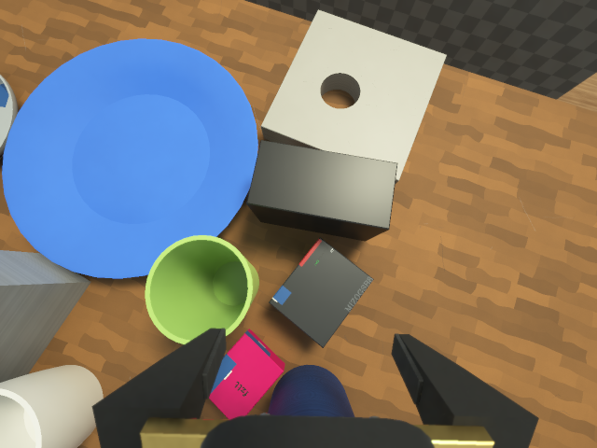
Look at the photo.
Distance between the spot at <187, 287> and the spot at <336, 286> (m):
0.120
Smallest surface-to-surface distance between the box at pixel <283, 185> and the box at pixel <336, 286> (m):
0.009
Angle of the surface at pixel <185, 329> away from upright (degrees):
6
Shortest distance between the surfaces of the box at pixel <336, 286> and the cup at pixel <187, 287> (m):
0.012
